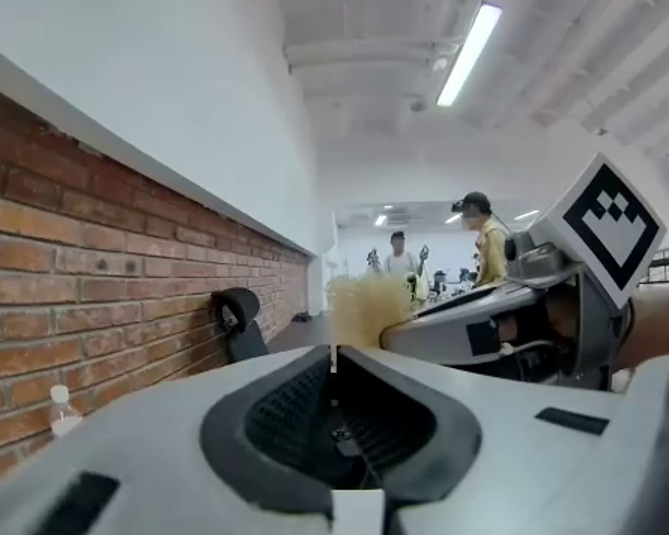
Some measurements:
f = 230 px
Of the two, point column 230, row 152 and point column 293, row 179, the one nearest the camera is point column 230, row 152.
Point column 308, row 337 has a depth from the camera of 1.57 meters.
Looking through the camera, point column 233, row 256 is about 1.03 meters away.
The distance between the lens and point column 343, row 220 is 4.55 meters.
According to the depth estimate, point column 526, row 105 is 2.16 meters from the camera.
